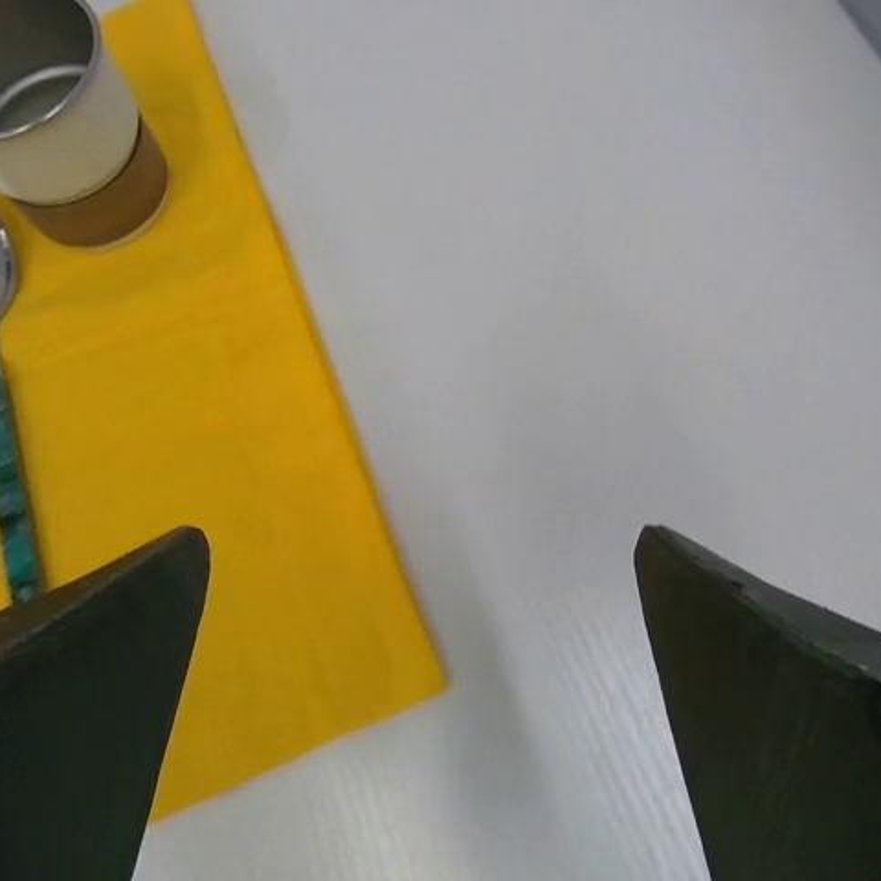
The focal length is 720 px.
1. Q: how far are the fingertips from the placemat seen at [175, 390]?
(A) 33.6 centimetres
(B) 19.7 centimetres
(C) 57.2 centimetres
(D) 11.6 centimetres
(B) 19.7 centimetres
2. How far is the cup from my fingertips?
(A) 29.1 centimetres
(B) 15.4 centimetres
(A) 29.1 centimetres
